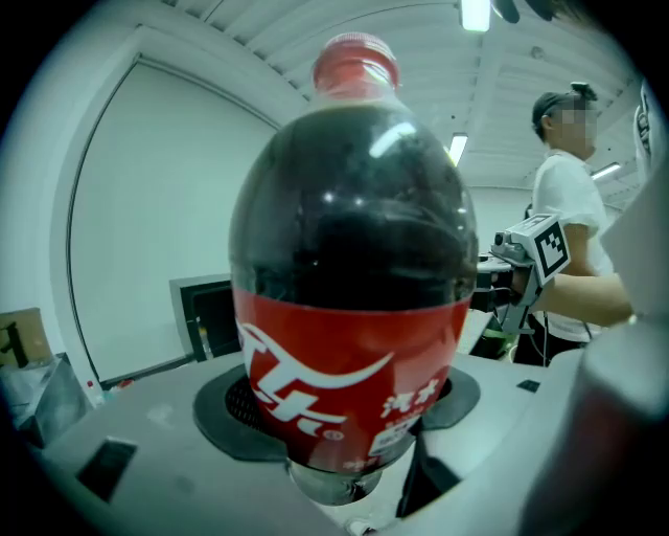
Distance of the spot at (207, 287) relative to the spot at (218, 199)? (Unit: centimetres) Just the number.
81.5
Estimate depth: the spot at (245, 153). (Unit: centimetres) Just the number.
101.0
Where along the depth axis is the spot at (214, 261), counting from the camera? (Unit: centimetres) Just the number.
91.4
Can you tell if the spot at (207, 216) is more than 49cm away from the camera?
yep
